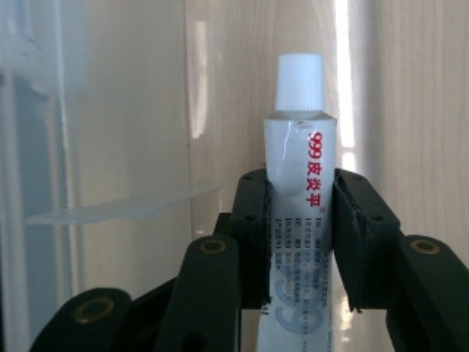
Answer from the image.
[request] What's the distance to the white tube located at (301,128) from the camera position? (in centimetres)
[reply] About 9.0 cm.
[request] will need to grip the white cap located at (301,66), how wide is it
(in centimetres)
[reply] About 1.4 cm.
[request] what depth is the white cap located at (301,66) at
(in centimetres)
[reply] About 9.4 cm.
